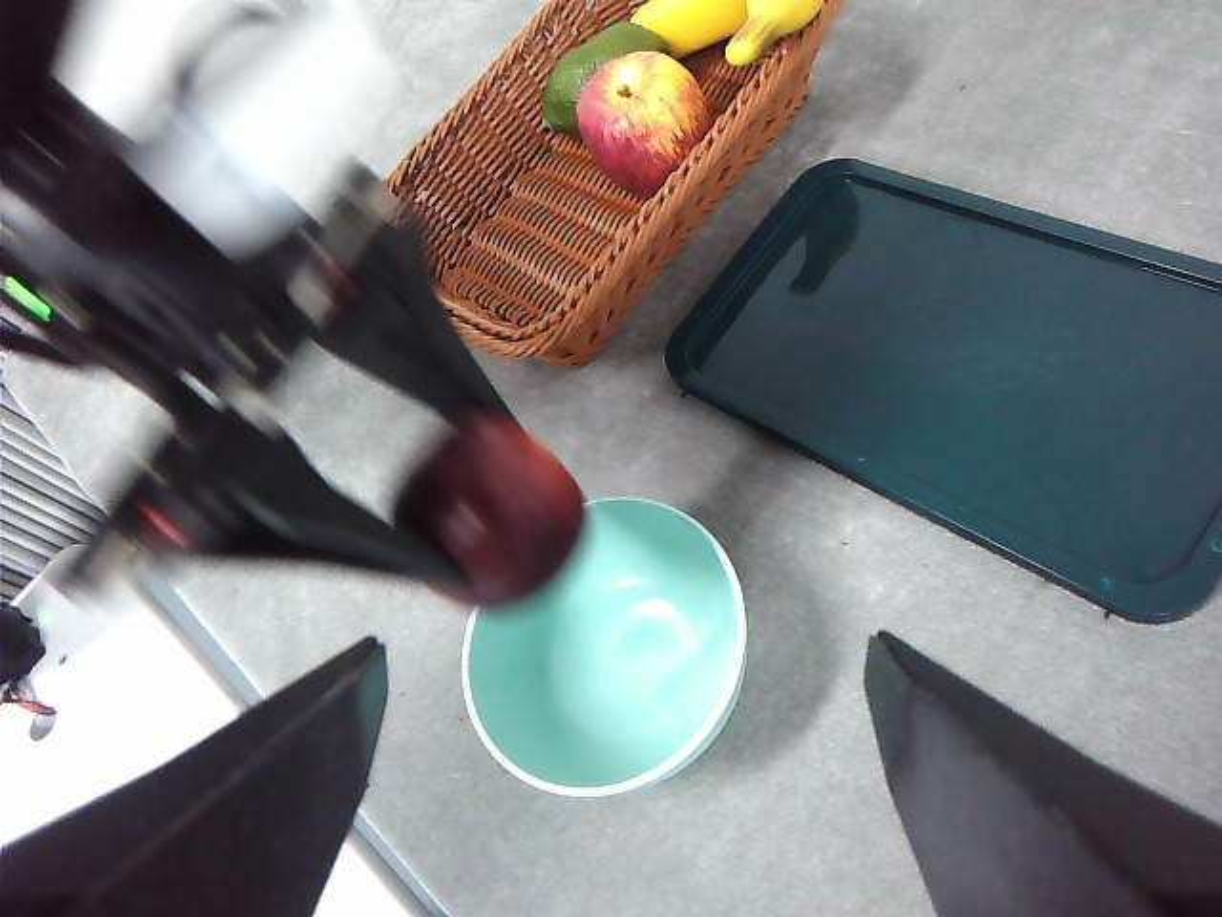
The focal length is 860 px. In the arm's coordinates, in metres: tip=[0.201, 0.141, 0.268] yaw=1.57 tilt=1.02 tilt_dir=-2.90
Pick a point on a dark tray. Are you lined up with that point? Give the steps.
Dark tray: at (972, 371)
Going straight down, the gripper lands at: (876, 898)
Offset right in the picture ≈ 0.079 m
Offset up in the picture ≈ 0.212 m
Picture right, in the arm's axes = (cos(yaw), sin(yaw)) = (cos(1.57), sin(1.57)) = (0.001, 1.000)
Picture up, in the arm's axes = (-sin(yaw), cos(yaw)) = (-1.000, 0.001)
Move = offset right * picture right + offset up * picture up = 0.079 * (0.001, 1.000) + 0.212 * (-1.000, 0.001) = (-0.212, 0.079) m
Goal = tip + move = (0.201, 0.141) + (-0.212, 0.079) = (-0.011, 0.220) m
Length of the move = sqrt((-0.212)^2 + 0.079^2) = 0.226 m
Lined up (within 0.02 m)? 0.226 >= 0.02, so no
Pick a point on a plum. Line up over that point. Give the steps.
Plum: at (501, 509)
Going straight down, the gripper lands at: (876, 898)
Offset right in the picture ≈ -0.062 m
Offset up in the picture ≈ 0.074 m
Picture right, in the arm's axes = (cos(yaw), sin(yaw)) = (cos(1.57), sin(1.57)) = (0.001, 1.000)
Picture up, in the arm's axes = (-sin(yaw), cos(yaw)) = (-1.000, 0.001)
Move = offset right * picture right + offset up * picture up = -0.062 * (0.001, 1.000) + 0.074 * (-1.000, 0.001) = (-0.074, -0.062) m
Goal = tip + move = (0.201, 0.141) + (-0.074, -0.062) = (0.127, 0.079) m
Length of the move = sqrt((-0.074)^2 + (-0.062)^2) = 0.097 m
Lined up before moving (within 0.02 m)? 0.097 >= 0.02, so no
